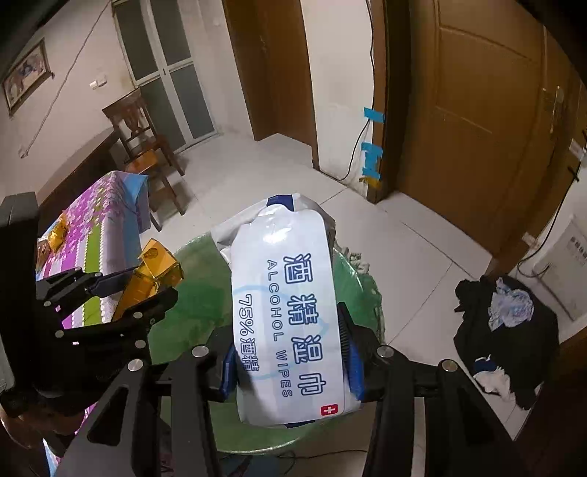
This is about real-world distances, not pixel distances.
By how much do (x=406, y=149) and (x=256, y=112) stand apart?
1.430 meters

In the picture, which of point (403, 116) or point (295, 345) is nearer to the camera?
point (295, 345)

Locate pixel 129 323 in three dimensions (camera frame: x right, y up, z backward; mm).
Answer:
(-99, -50, -102)

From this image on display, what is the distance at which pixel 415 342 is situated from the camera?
761 mm

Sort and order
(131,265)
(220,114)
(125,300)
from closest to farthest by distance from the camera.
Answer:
(125,300), (131,265), (220,114)

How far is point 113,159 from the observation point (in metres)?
1.587

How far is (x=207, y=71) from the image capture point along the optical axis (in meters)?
1.798

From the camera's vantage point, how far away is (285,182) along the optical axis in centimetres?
154.1

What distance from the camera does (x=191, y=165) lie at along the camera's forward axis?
198.3 cm

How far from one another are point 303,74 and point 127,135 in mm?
1740

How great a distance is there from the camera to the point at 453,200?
1.030 m

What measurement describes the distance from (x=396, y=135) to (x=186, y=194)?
1548 mm

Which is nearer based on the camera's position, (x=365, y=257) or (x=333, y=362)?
(x=333, y=362)

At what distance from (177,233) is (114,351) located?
4.737 feet

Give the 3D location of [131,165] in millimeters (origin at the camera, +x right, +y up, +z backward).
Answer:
(-1152, 536, -1243)

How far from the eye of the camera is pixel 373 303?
0.571 ft

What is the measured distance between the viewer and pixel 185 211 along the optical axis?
150.2 cm

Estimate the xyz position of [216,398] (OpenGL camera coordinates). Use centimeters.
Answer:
(-2.7, -5.6, -6.1)

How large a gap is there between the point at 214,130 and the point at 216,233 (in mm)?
2768

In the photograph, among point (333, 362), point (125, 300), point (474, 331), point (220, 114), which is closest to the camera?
point (333, 362)

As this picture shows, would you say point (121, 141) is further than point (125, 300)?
Yes

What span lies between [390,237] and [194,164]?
6.080 ft

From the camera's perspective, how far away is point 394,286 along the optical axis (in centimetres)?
94.5
